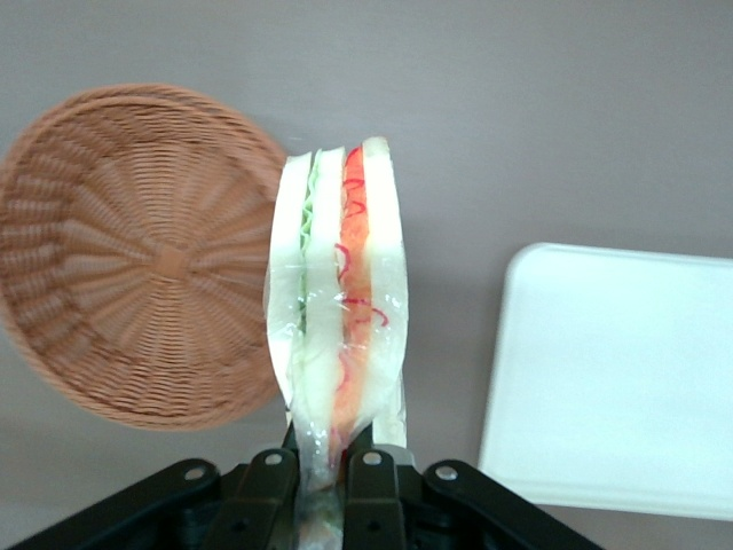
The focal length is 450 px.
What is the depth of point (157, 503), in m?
0.098
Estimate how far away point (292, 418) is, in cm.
13.3
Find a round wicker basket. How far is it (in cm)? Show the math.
Position in the image: (127, 253)
Opposite edges: (133, 425), (145, 85)
Size in pixels = √((145 − 133)² + (425 − 85)²) = 340 px
Real size ≈ 28.9 cm
Distance = focal length × real size / size in pixels = 450 × 28.9 / 340 = 38.2 cm
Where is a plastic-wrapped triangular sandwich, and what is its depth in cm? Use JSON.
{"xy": [340, 332], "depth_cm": 13.7}
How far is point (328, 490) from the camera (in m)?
0.121
